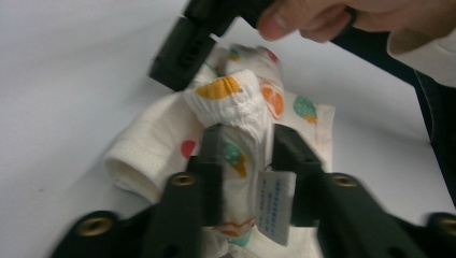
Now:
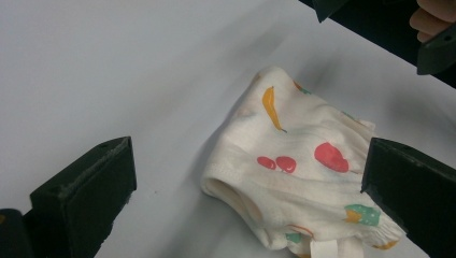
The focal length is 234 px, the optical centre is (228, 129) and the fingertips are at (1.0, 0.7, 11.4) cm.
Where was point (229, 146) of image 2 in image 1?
[147, 121]
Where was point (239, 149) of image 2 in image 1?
[158, 127]
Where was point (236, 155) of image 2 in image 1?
[152, 133]
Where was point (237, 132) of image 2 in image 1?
[160, 108]
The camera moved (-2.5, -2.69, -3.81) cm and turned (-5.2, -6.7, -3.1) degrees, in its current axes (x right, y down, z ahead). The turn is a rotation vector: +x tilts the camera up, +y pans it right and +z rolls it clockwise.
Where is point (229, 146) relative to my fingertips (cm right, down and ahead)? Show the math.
Same point in image 1: (147, 121)
Lens distortion: small
Corrected for the turn = (147, 121) rotated by (5.2, 6.7, 3.1) degrees = (177, 97)
Shift in x = 177 - 229 = -52 px
Pixels from centre = 177 - 228 = -51 px
Depth = (focal length * move right - pixels from centre * move ahead) / shift = (234 * (-2.5) - (-51) * (-3.81)) / (-52) = (-585 - 194.31) / (-52) = -779.31 / (-52) = 15.0 cm
Right of the camera = (x - centre x) * depth / focal length = (229 - 228) * 15.0 / 234 = 0.1 cm
Down from the camera = (y - centre y) * depth / focal length = (146 - 129) * 15.0 / 234 = 1.1 cm
From the fingertips = (right, down, depth) - fingertips = (0.1, 1.1, 15.0) - (1.0, 0.7, 11.4) = (-0.9, 0.4, 3.6) cm
Would closing now pinch that exact spot? no
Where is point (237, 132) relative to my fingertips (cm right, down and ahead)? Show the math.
Same point in image 1: (160, 108)
Lens distortion: small
Corrected for the turn = (160, 108) rotated by (5.2, 6.7, 3.1) degrees = (190, 84)
Shift in y = 84 - 132 = -48 px
Pixels from centre = 84 - 129 = -45 px
Depth = (focal length * move down - pixels from centre * move ahead) / shift = (234 * (-2.69) - (-45) * (-3.81)) / (-48) = (-629.46 - 171.45) / (-48) = -800.91 / (-48) = 16.7 cm
Right of the camera = (x - centre x) * depth / focal length = (237 - 228) * 16.7 / 234 = 0.6 cm
Down from the camera = (y - centre y) * depth / focal length = (132 - 129) * 16.7 / 234 = 0.2 cm
From the fingertips = (right, down, depth) - fingertips = (0.6, 0.2, 16.7) - (1.0, 0.7, 11.4) = (-0.4, -0.5, 5.3) cm
Would closing now pinch that exact spot? no
